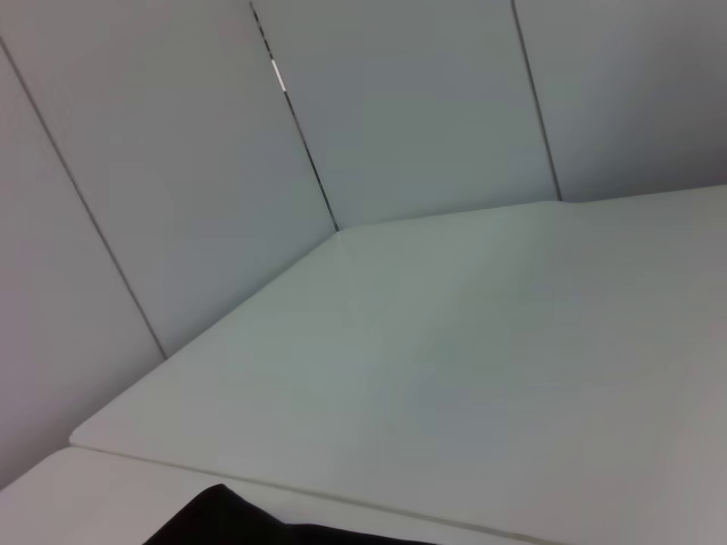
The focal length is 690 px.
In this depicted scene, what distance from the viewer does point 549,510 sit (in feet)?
1.473

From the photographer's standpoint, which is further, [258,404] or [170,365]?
[170,365]

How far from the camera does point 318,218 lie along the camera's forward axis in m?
1.188

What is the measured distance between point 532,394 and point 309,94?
2.277ft

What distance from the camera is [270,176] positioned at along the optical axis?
1.107 metres

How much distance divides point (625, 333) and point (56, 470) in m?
0.608

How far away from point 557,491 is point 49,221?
68.1cm

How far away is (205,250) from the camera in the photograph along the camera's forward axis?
3.340ft

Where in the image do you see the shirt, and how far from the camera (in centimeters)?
[226, 520], 53.7 centimeters

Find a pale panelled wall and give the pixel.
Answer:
(399, 102)

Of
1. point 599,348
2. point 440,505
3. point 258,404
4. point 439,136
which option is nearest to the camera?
point 440,505

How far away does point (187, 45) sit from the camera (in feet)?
3.235

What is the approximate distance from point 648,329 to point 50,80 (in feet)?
2.402

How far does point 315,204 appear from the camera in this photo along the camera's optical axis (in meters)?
1.182

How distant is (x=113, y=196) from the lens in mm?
910

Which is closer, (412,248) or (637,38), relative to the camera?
(637,38)

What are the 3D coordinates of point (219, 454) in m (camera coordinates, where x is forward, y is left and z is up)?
(0.662, 0.144, -0.172)

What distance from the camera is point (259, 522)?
1.712ft

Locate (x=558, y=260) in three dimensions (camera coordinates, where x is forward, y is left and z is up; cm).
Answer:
(78.9, -21.5, 1.6)
